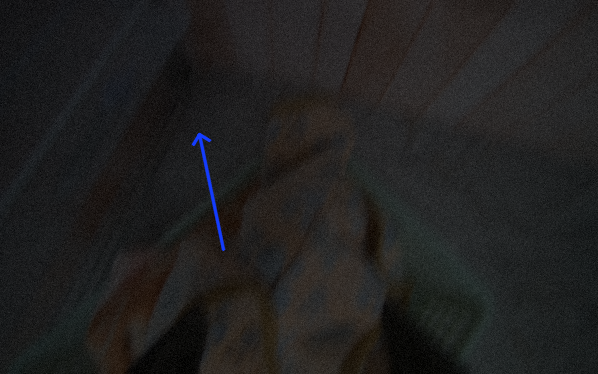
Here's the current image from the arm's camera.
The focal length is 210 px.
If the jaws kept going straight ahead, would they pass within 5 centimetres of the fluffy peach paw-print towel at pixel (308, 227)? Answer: Yes.
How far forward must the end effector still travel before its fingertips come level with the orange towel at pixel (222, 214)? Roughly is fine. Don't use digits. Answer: Twelve centimetres.
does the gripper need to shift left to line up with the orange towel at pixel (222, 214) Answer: Yes.
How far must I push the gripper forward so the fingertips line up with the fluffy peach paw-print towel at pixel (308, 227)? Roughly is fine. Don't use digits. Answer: Nine centimetres.
